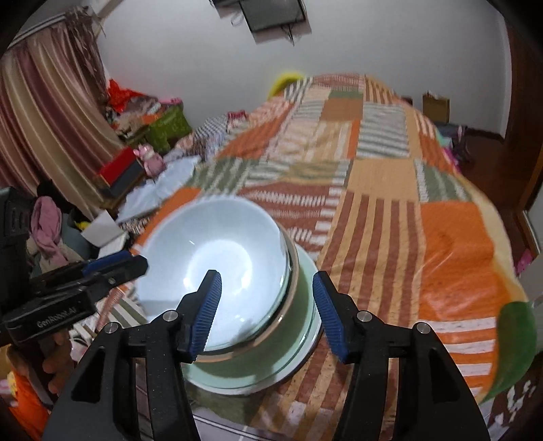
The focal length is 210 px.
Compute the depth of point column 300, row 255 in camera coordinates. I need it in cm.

21.9 centimeters.

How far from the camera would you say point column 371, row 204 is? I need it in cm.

27.1 centimeters.

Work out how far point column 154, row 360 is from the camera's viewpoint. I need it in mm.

49 millimeters.

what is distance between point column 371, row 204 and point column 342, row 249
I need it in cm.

9.7 centimeters.

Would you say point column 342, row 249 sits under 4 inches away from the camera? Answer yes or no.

No.

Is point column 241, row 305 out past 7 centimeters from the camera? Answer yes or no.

Yes.

